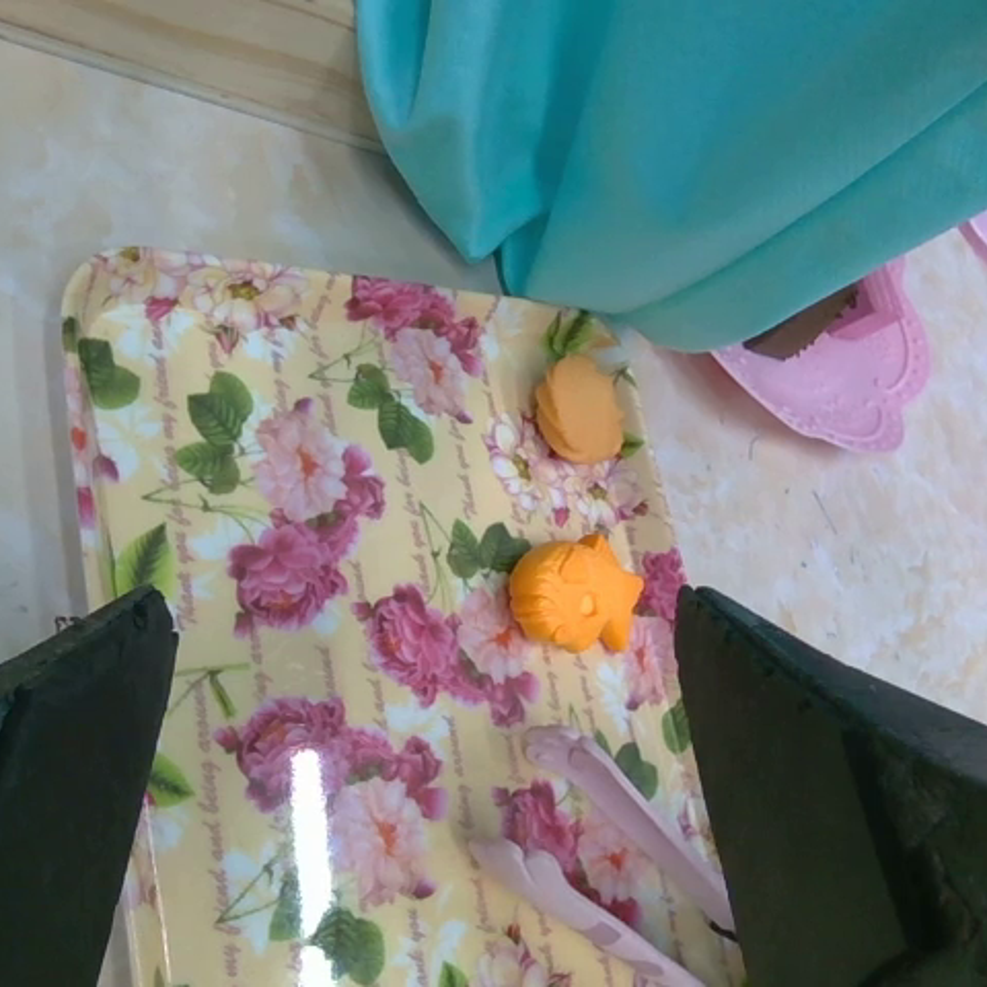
1. Does the left side of the frame lie nearer to the floral tray @ 319,473 than the right side does?
yes
2. Moving the floral tray @ 319,473 the greatest distance sideways to touch a side border, which border, left or right, would it touch?
right
